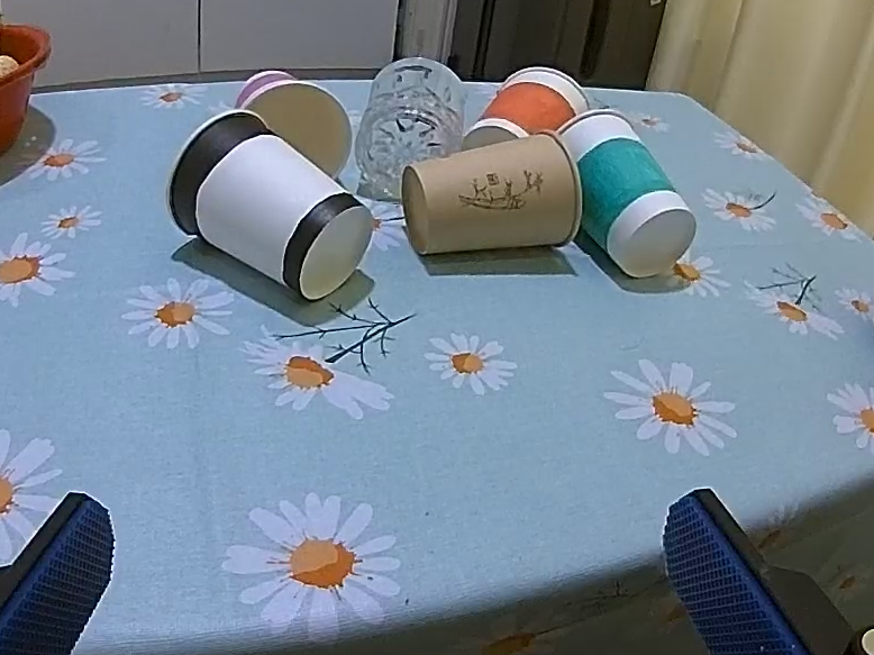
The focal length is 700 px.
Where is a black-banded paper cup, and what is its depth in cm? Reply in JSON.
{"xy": [249, 197], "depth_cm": 33.1}
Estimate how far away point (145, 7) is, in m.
1.51
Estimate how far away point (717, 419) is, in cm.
31.1
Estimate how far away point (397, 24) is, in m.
1.73
